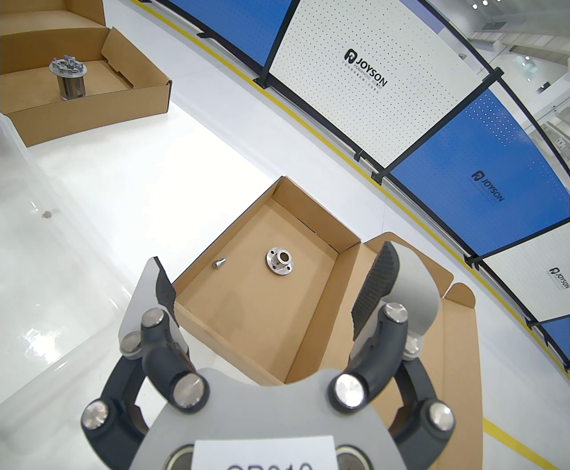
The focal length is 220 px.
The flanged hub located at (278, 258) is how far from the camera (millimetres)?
376 millimetres
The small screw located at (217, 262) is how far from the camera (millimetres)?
334 millimetres
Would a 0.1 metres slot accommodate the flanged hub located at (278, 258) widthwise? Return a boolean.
true
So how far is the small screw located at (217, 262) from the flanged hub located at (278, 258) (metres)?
0.103 metres
